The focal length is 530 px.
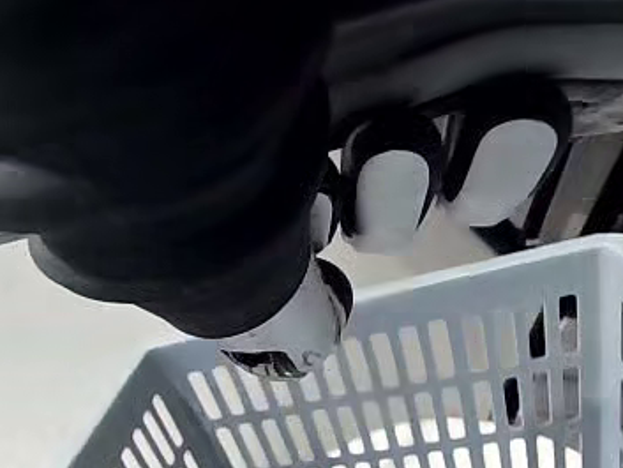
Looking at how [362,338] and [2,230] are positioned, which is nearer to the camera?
[2,230]

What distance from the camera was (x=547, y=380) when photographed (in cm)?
28.2

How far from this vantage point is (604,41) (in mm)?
102

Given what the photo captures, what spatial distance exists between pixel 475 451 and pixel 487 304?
0.313 ft

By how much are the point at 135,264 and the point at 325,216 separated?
0.047 m

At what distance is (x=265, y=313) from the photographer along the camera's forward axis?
3.74 inches

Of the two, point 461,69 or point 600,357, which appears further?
point 600,357

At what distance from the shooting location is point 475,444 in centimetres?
30.7

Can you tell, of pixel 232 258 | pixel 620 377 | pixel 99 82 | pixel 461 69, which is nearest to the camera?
pixel 99 82

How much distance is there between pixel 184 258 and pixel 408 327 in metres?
0.248

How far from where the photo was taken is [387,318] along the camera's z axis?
11.56 inches

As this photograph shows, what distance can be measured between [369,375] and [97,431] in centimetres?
15.7

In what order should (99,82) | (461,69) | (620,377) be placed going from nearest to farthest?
(99,82) < (461,69) < (620,377)

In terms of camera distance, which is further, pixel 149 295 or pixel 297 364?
pixel 297 364

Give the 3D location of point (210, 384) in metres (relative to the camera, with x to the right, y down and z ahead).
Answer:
(-0.063, 0.094, 0.322)

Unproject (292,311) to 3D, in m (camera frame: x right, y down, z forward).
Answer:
(-0.004, 0.014, 0.098)

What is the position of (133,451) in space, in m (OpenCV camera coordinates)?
(-0.097, 0.117, 0.272)

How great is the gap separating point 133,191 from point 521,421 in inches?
12.07

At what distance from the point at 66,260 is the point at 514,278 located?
0.246 meters

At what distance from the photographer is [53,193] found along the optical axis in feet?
0.203

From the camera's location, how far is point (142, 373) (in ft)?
0.983

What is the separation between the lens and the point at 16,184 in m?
0.061

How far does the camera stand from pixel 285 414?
0.310 meters
